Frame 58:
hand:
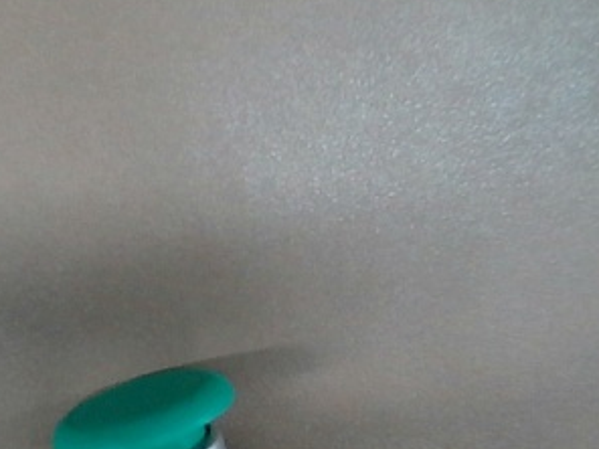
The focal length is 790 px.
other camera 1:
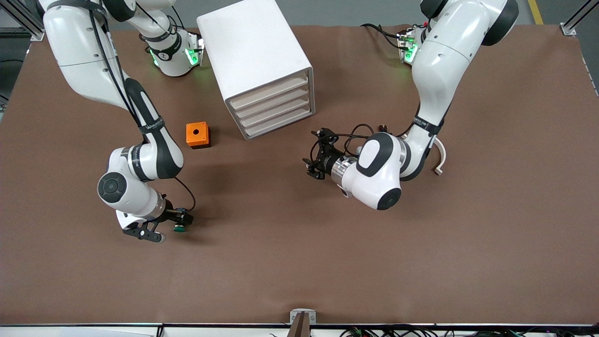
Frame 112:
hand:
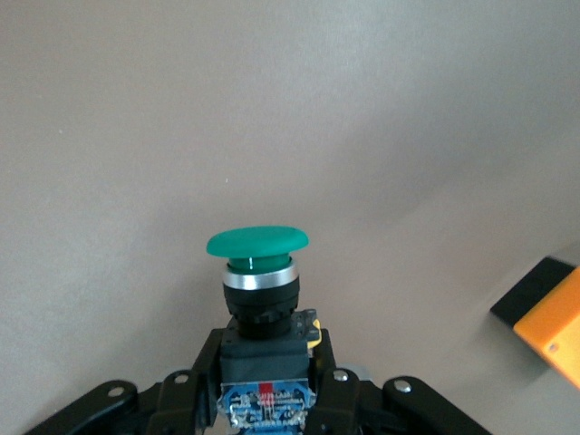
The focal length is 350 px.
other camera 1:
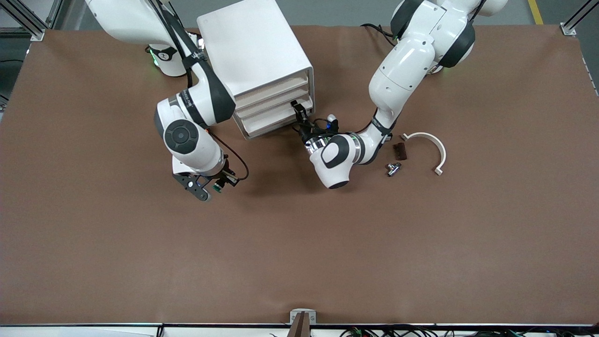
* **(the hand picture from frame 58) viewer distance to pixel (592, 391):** 18.5 centimeters
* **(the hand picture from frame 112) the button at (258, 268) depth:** 13.2 centimeters
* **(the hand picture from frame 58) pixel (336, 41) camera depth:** 17.9 centimeters
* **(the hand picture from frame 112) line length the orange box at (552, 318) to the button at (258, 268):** 25.8 centimeters
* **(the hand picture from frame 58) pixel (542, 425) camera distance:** 18.5 centimeters
